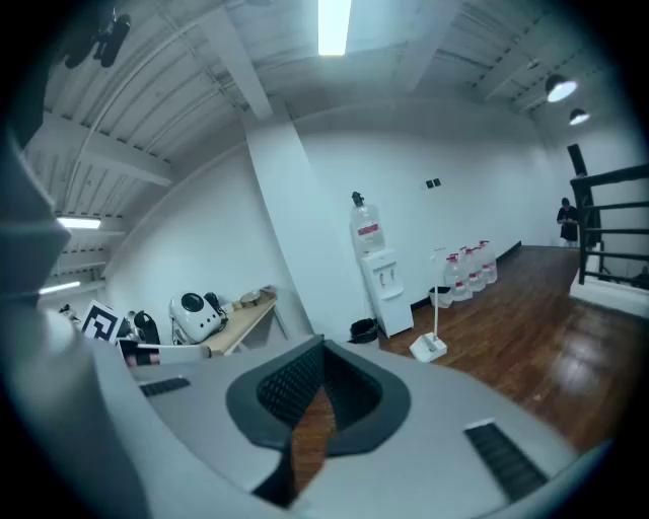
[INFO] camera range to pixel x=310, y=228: 1.39 m
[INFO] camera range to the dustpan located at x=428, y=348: 1.00 m
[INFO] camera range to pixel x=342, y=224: 1.62 m
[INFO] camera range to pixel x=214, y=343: 0.80 m
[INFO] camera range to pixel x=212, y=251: 1.71 m
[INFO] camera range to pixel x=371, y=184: 1.57 m
